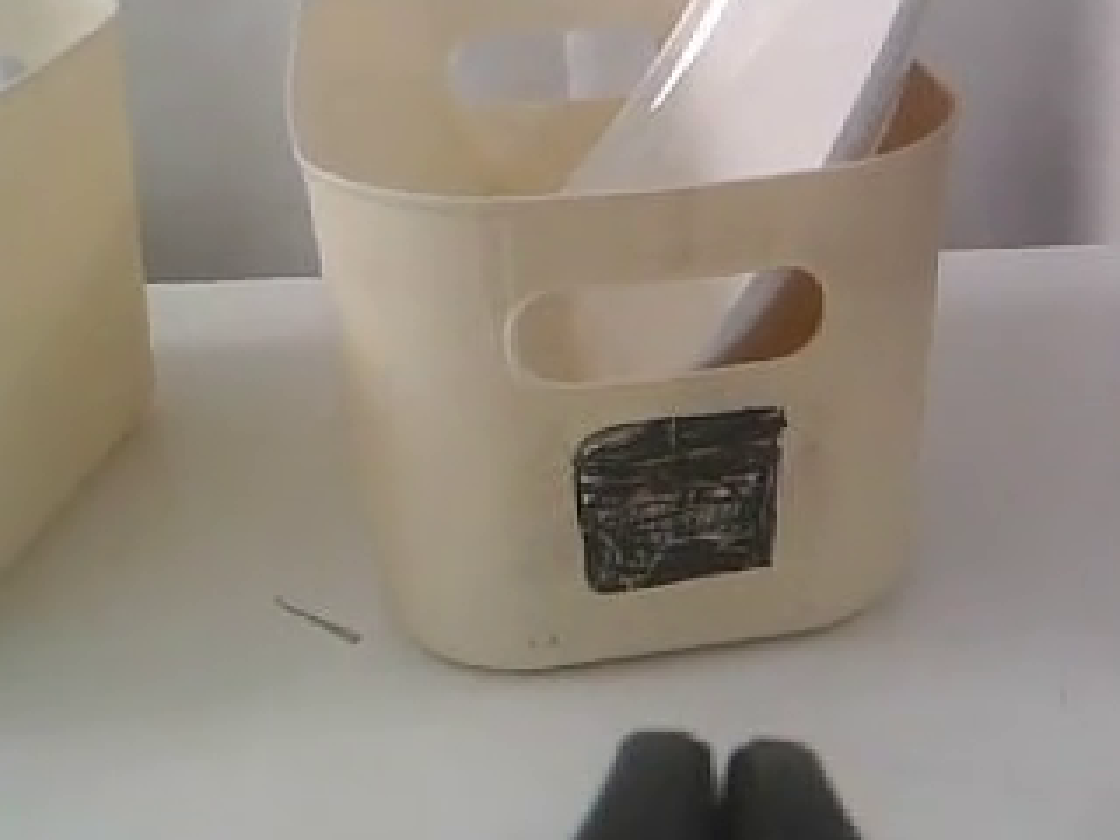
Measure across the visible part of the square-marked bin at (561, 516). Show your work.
Actual size ≈ 15.0 cm
Edge pixels: (341, 330), (934, 281)
Size in the image = sqrt((934 - 341)^2 + (330 - 281)^2) = 595 px
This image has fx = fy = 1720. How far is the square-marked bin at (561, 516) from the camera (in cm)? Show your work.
Distance from the camera = focal length * actual size / size in the image = 1720 * 15.0 / 595 = 43.4 cm
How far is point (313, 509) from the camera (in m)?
0.55
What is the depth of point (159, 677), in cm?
47.3
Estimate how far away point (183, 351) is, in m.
0.67
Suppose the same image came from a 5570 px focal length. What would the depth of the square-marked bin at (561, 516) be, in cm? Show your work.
Distance from the camera = focal length * actual size / size in the image = 5570 * 15.0 / 595 = 140.4 cm
